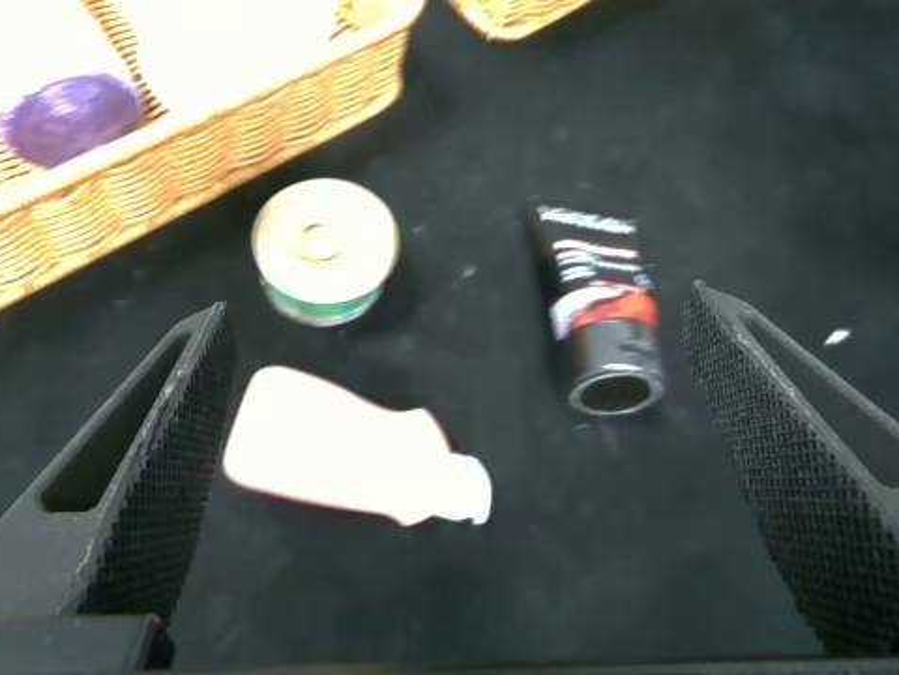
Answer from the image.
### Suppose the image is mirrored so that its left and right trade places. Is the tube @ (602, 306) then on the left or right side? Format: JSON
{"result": "left"}

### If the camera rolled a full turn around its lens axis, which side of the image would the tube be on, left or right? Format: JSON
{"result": "right"}

